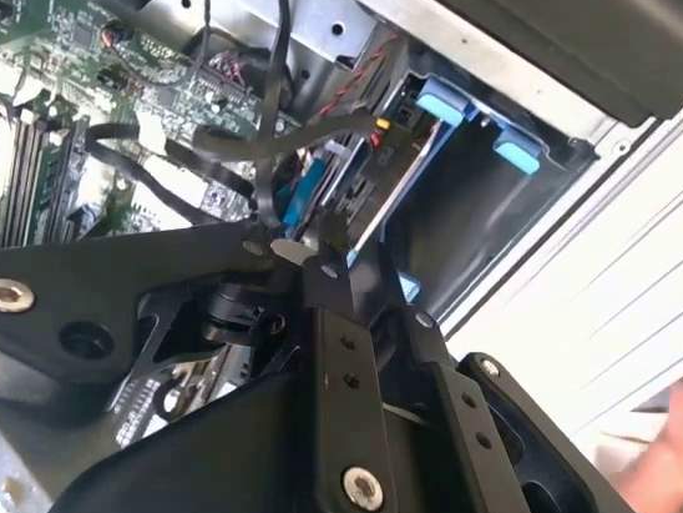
Relative to the camera, the surface at (119, 312) sits at a depth of 7.5 cm.
Relative to the camera, the surface at (577, 5) sits at a depth of 13.9 cm.
Relative to the camera, the surface at (232, 448) sits at a depth of 6.8 cm.
